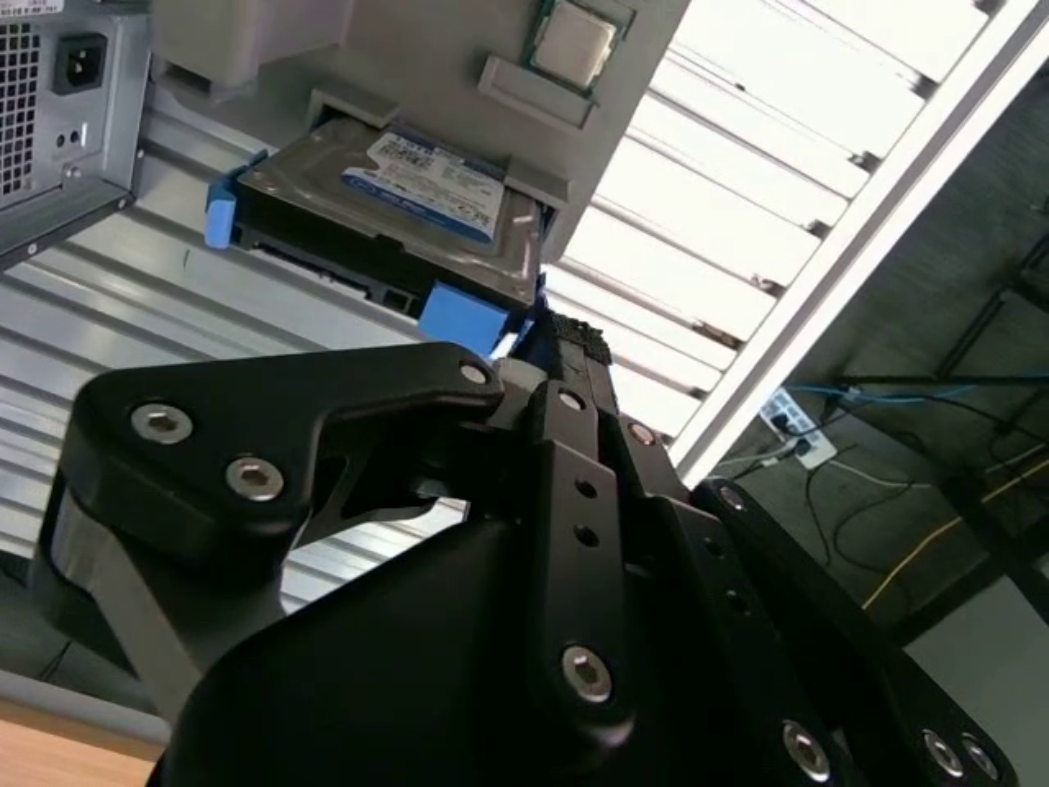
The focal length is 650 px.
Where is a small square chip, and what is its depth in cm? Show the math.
Location: (576, 41)
Edges: (539, 28), (605, 61)
Span in pixels = √((605 - 539)² + (61 - 28)²) = 74 px
True span ≈ 3.4 cm
Depth = focal length × true span / span in pixels = 650 × 3.4 / 74 = 29.9 cm
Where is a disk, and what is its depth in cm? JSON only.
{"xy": [394, 197], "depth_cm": 23.8}
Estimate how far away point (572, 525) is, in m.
0.09
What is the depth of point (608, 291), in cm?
38.2
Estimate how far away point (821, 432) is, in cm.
140.7
